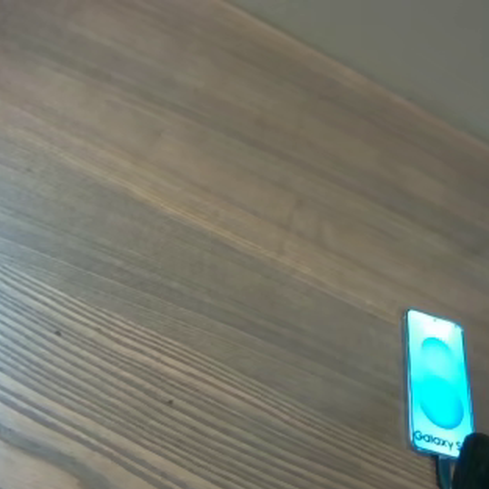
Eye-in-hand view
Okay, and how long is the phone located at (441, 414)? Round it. 0.14 m
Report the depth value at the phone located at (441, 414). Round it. 0.48 m
